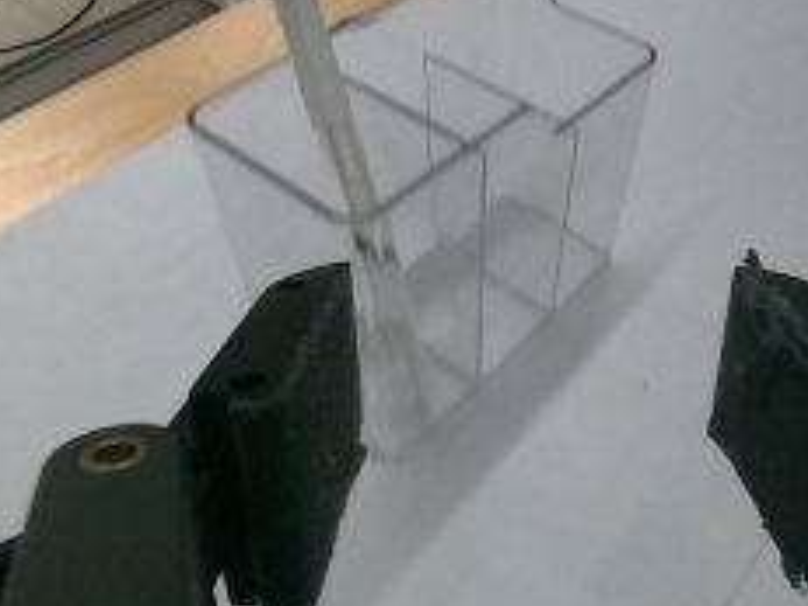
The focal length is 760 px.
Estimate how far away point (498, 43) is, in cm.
25.4
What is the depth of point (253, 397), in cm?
7.9
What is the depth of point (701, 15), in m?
0.41
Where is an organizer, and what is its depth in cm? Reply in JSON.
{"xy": [491, 187], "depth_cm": 19.2}
